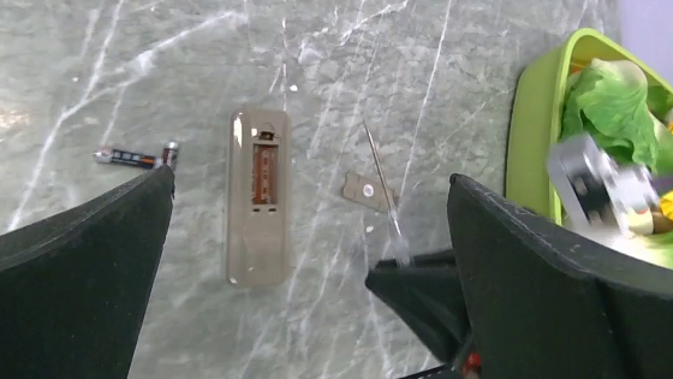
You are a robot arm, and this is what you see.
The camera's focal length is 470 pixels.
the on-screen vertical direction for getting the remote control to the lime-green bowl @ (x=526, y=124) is up
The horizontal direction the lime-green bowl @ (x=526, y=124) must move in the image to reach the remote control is left.
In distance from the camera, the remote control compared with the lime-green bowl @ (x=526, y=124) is closer.
